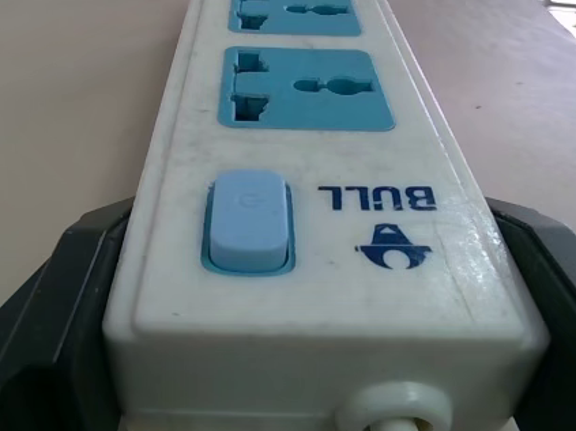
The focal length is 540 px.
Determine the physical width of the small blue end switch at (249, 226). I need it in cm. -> 1.1 centimetres
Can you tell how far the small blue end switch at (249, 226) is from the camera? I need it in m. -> 0.073 metres
